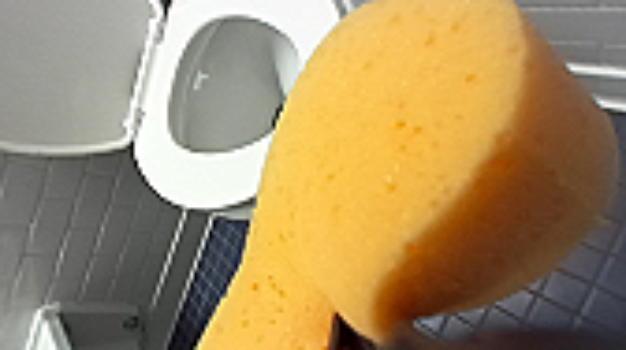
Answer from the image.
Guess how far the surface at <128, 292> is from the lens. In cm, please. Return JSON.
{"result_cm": 104.3}

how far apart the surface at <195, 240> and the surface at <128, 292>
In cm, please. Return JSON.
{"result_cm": 25.8}

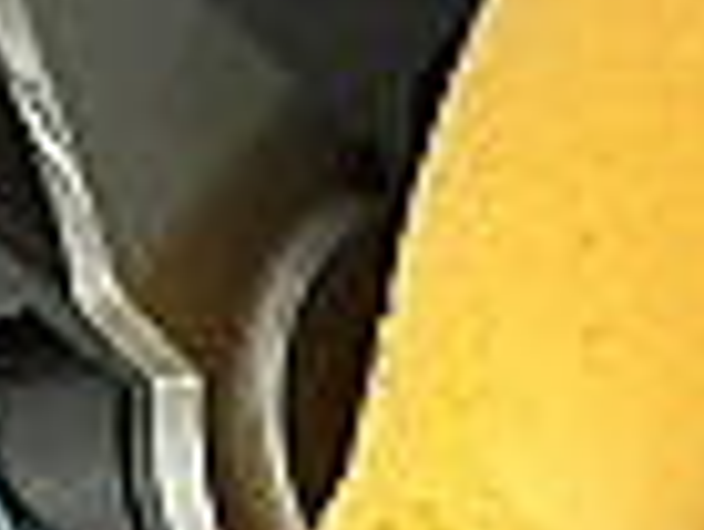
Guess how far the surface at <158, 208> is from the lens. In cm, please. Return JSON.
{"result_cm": 19.1}

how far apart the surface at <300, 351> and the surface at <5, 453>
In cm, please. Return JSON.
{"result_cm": 9.0}

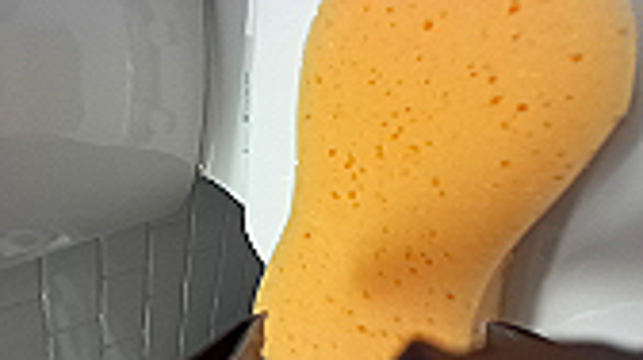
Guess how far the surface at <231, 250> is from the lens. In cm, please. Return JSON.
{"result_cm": 76.4}

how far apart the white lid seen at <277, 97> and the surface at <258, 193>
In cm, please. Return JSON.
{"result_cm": 8.9}

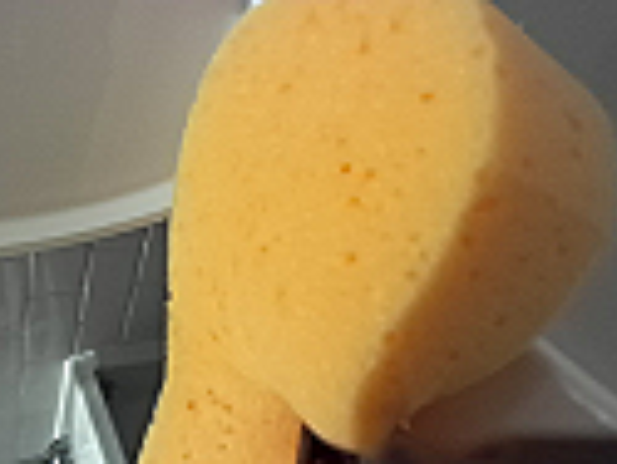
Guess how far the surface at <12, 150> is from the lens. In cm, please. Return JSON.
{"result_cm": 19.5}

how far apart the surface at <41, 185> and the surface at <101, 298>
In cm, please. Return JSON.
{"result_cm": 51.4}

